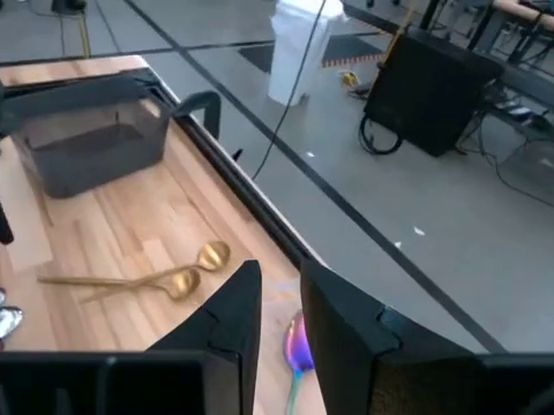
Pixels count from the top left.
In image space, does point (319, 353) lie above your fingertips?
No.
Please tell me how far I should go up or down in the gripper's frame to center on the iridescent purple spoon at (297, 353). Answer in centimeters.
Move 20 cm down.
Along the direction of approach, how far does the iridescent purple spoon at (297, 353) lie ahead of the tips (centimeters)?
20 cm from the fingertips.
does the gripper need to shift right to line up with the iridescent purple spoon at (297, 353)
yes
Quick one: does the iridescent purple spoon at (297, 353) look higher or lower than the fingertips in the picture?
In the picture, the iridescent purple spoon at (297, 353) appears lower than the fingertips.
